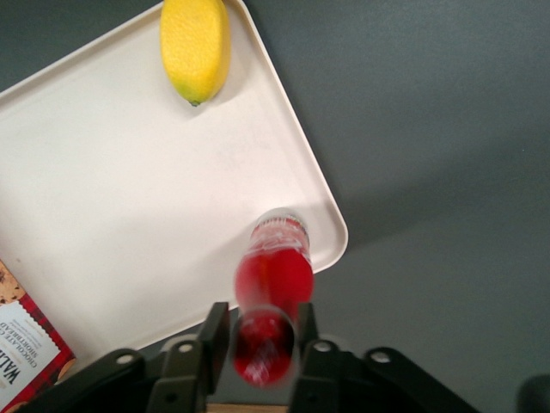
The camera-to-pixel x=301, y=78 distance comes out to 0.28 metres.
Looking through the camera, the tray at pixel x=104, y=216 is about 0.31 metres away.
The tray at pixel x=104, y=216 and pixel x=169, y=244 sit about 0.07 metres from each other.
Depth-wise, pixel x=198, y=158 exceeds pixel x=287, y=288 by 0.11 metres.
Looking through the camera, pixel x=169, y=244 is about 0.32 metres away.
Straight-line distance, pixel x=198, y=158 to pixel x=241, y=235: 0.08 metres.
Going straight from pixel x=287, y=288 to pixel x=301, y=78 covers 0.18 metres.
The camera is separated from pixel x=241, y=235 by 0.31 metres.
